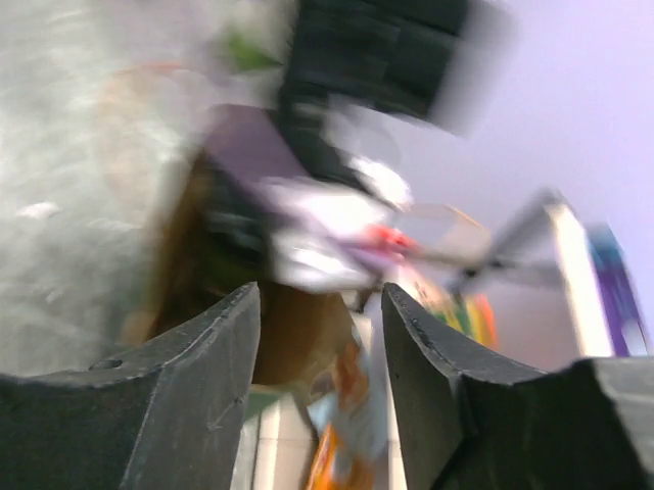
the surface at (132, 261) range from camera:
46.3 centimeters
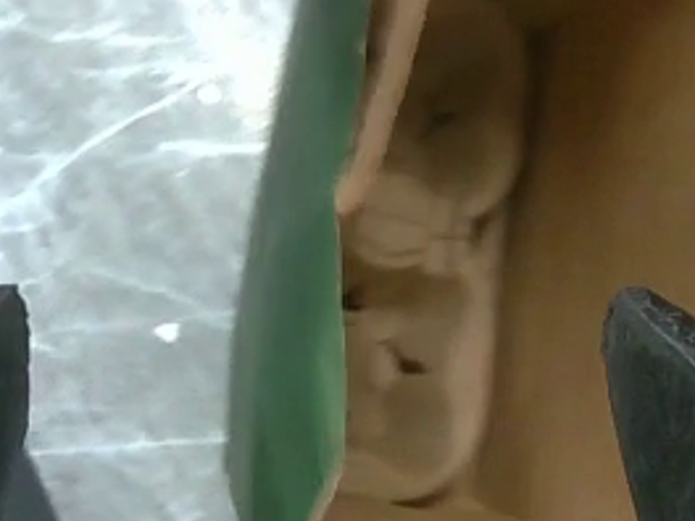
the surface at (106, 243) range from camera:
45.2 centimeters
